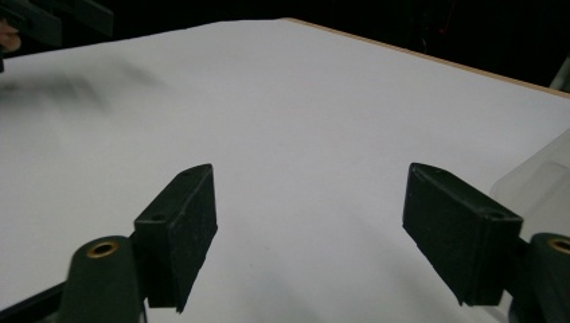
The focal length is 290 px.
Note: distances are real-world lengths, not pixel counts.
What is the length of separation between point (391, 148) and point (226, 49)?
1.016 feet

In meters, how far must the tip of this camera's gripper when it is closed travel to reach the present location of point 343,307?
0.072

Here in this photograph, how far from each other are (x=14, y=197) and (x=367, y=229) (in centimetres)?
23.6

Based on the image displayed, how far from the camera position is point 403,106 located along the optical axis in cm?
29.8

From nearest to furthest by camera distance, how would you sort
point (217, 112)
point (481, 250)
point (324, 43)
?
point (481, 250), point (217, 112), point (324, 43)

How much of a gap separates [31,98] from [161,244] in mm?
358

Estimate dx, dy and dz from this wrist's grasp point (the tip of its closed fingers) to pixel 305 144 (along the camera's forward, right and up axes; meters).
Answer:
(0.134, 0.009, 0.020)

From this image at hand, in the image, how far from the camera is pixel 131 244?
6.4cm

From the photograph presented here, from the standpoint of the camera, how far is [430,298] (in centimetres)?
14.3

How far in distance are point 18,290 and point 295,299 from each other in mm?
140

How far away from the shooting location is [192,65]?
39.1cm

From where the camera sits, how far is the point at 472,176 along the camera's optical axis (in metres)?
0.213

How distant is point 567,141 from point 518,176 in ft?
0.240

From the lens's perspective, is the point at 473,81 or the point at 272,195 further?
the point at 473,81

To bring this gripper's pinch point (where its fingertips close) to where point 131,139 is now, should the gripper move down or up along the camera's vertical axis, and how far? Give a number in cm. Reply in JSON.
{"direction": "up", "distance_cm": 2.6}

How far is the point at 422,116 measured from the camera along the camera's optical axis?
28.2 centimetres

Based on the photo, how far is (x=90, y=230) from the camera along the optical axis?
6.91 inches

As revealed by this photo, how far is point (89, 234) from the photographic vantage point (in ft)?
0.568

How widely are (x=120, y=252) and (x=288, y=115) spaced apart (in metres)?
0.235

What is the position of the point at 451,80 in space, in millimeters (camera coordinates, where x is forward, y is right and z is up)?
(349, 200, 97)

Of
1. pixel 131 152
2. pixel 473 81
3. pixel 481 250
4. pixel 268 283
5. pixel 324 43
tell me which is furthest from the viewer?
pixel 324 43

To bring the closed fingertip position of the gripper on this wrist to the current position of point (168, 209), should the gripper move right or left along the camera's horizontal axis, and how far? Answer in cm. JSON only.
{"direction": "left", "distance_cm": 3.7}

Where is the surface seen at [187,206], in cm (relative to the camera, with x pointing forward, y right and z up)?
(7.5, -2.5, -1.2)

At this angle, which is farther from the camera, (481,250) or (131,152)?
(131,152)

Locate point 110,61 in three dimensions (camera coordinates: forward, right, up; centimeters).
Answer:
(40.1, -24.0, 13.8)

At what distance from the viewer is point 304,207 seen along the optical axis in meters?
0.191

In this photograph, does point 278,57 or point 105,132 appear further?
point 278,57
